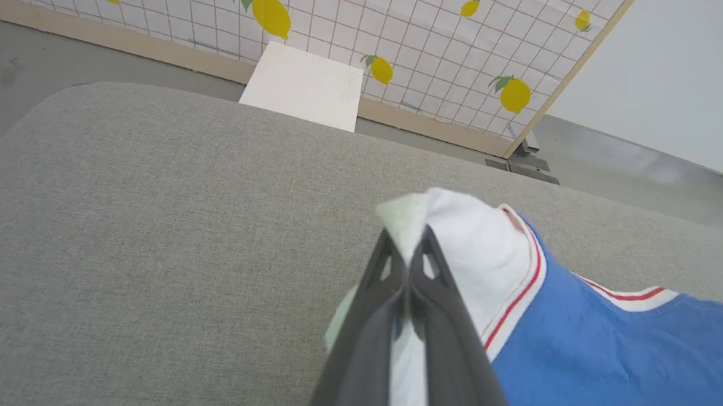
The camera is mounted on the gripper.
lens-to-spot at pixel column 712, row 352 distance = 24.0 centimetres
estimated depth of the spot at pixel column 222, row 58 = 86.4 centimetres
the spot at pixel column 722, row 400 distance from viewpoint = 21.8 centimetres
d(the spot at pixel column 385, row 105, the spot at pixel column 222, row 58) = 39.9 centimetres
